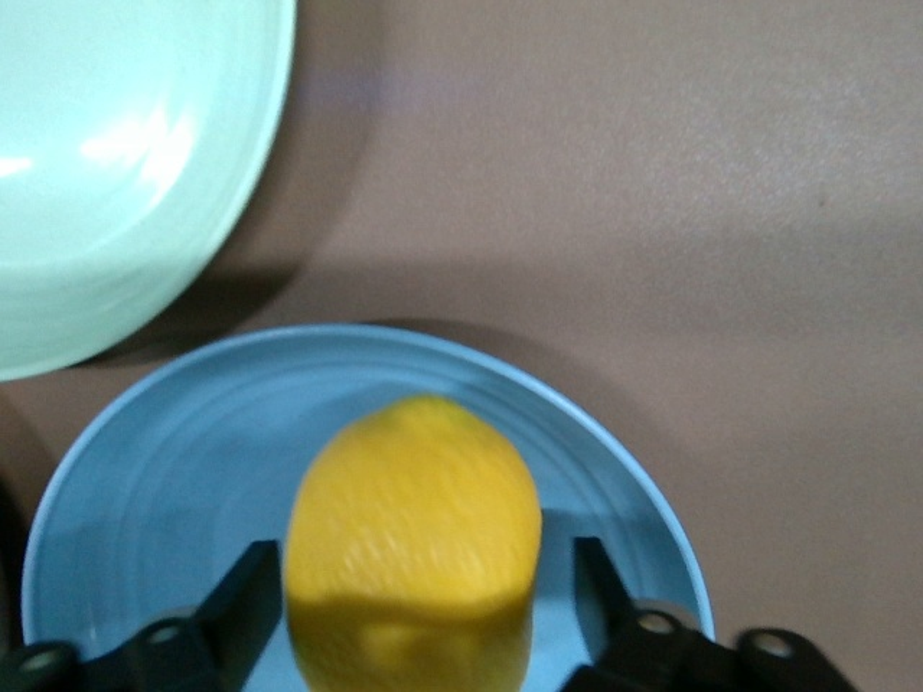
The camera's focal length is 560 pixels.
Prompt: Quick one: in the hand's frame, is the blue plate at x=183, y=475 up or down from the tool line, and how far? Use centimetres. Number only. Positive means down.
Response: -2.1

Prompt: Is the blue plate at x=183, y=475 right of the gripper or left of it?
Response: left

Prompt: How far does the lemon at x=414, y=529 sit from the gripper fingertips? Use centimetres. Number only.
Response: 4.8

